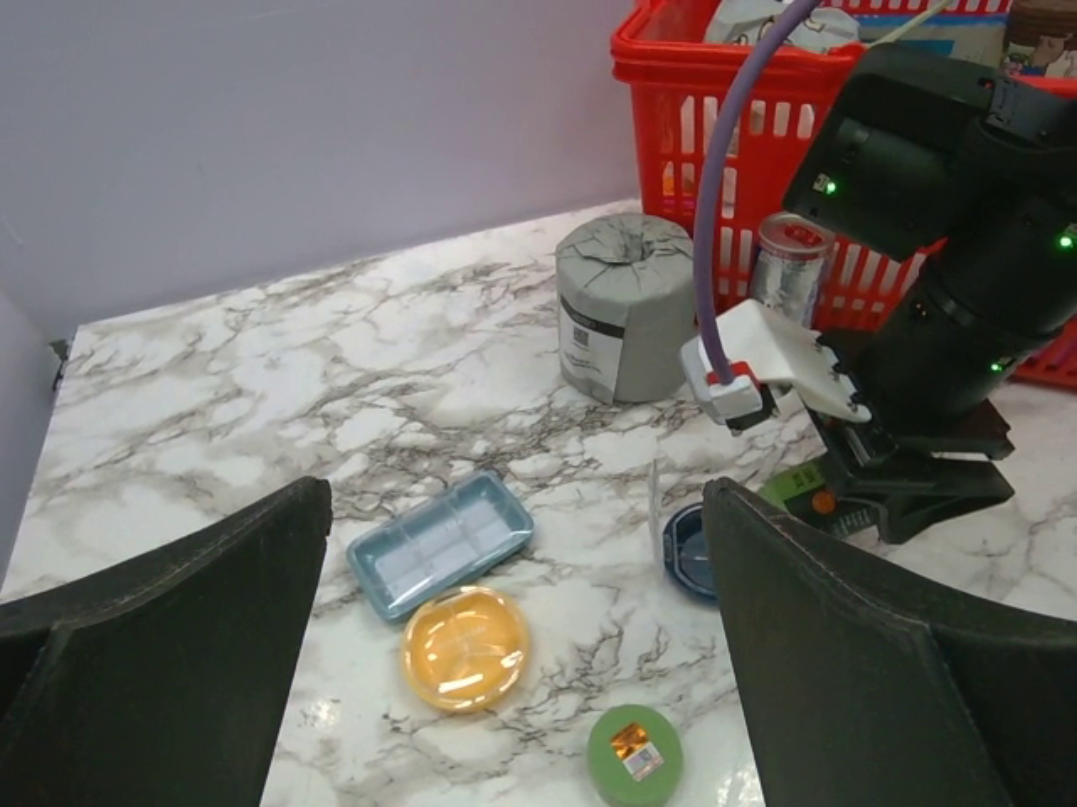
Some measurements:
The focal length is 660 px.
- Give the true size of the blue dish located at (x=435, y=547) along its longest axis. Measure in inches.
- 4.5 inches
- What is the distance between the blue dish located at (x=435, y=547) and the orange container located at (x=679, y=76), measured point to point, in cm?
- 34.6 centimetres
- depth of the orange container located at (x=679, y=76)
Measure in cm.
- 41.8 centimetres
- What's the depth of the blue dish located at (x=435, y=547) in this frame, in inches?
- 17.5 inches
